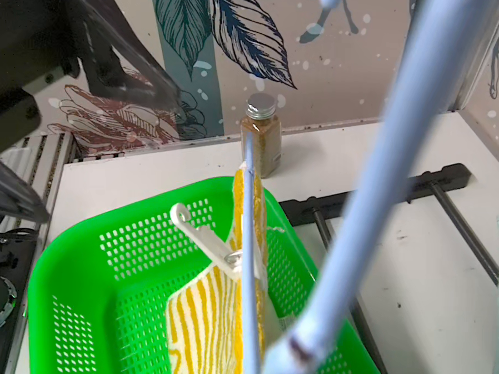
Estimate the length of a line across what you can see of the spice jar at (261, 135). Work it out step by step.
Actual span ≈ 12.1 cm
Endpoints: (258, 93), (264, 176)
Apparent span = √((264 − 258)² + (176 − 93)²) = 83 px
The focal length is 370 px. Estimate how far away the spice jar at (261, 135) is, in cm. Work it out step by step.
Depth = focal length × actual span ÷ apparent span = 370 × 12.1 ÷ 83 = 53.9 cm
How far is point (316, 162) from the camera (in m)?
0.618
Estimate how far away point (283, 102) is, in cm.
70.7
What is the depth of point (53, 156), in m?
0.636
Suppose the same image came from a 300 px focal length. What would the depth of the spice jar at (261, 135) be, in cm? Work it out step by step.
Depth = focal length × actual span ÷ apparent span = 300 × 12.1 ÷ 83 = 43.7 cm
